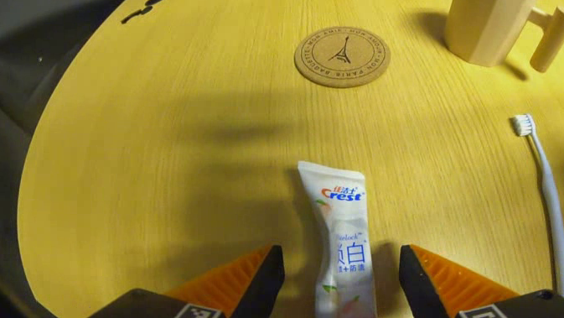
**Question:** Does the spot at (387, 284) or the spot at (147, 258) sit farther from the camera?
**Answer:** the spot at (147, 258)

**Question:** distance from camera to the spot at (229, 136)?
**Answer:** 21.5 centimeters

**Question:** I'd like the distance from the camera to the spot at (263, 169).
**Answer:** 19.6 centimeters

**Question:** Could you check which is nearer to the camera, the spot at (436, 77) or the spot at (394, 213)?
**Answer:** the spot at (394, 213)

